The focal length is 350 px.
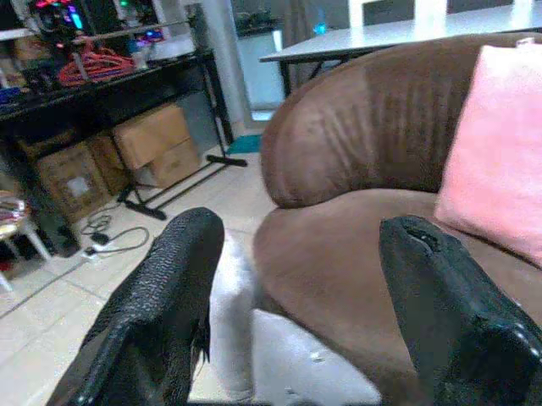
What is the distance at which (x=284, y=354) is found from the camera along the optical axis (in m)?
0.58

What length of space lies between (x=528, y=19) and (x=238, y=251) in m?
1.03

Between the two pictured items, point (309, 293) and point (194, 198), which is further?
point (194, 198)

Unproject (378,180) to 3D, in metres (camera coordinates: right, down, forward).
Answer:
(0.287, -0.060, 0.977)

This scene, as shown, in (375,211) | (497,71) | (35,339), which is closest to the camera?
(497,71)

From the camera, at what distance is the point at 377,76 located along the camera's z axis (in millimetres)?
916

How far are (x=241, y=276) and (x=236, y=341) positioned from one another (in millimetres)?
159

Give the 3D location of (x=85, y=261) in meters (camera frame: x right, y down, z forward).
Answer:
(-0.875, 0.277, 1.577)

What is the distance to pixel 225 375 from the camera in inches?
34.35

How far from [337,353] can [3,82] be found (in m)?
2.07

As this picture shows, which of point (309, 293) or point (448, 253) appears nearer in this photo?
point (448, 253)

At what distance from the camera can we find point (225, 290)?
29.39 inches

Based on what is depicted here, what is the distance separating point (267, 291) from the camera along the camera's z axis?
75.9 centimetres

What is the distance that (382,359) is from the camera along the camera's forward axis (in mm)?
550

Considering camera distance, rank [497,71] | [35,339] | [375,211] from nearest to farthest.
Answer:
[497,71] → [375,211] → [35,339]

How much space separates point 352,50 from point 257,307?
811 millimetres

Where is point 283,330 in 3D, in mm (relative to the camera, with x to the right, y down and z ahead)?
(13, 233, 624)

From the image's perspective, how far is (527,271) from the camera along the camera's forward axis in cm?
61.8

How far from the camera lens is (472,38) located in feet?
2.76

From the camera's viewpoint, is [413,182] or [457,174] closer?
[457,174]

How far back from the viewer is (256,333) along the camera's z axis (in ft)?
2.17

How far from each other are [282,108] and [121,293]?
3.005 feet

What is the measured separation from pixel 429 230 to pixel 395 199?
2.826 feet
